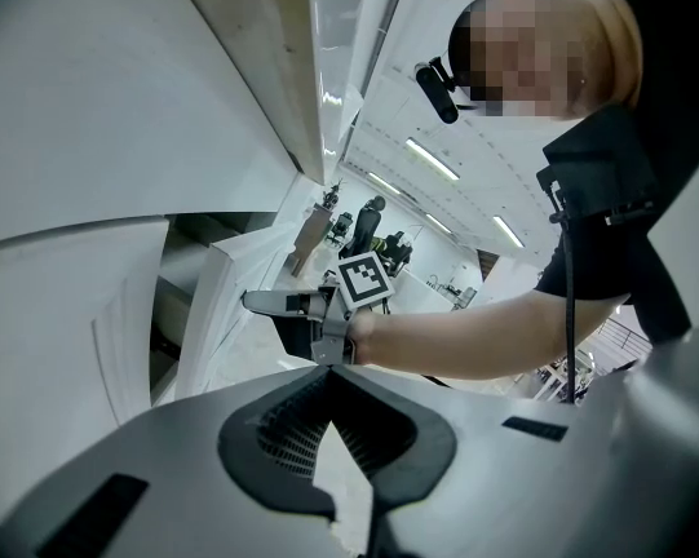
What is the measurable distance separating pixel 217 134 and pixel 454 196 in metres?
5.896

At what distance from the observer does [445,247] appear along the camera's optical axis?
5.855 metres

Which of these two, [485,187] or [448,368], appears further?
[485,187]

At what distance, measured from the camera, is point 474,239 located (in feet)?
19.324

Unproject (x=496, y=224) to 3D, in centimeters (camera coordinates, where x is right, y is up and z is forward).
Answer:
(396.5, 141.9, 453.6)

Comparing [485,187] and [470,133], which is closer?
[470,133]

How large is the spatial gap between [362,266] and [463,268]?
22.576ft

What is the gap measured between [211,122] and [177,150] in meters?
0.026

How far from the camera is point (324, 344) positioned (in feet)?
0.768

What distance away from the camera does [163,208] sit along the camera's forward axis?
73 millimetres

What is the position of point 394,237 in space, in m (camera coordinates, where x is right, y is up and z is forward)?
(0.858, 0.786, 3.611)

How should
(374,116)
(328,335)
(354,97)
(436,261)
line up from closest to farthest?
(328,335) < (354,97) < (374,116) < (436,261)

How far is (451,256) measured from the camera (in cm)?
592.5

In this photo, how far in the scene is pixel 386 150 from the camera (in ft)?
14.100

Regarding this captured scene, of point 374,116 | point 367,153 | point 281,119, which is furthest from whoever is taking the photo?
point 367,153

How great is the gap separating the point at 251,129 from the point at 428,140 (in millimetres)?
4178

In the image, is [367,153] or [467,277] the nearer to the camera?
[367,153]

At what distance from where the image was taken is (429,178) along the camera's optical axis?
15.174ft

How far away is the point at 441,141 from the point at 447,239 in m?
3.464

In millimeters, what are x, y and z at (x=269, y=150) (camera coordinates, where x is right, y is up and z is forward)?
(-83, 138, 173)

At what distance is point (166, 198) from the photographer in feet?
0.235

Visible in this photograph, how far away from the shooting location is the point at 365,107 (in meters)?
2.840

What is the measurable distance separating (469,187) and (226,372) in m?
5.159
